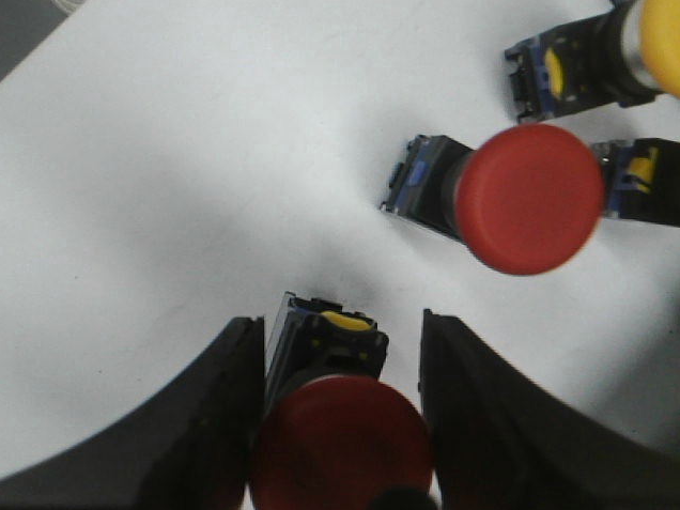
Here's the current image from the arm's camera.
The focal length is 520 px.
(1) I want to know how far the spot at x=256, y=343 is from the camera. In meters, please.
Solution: 0.12
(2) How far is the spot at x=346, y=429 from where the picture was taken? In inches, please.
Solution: 4
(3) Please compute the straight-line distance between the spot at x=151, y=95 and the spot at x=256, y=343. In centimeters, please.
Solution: 11
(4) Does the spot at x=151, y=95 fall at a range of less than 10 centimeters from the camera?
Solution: no
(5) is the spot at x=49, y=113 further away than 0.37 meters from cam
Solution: no
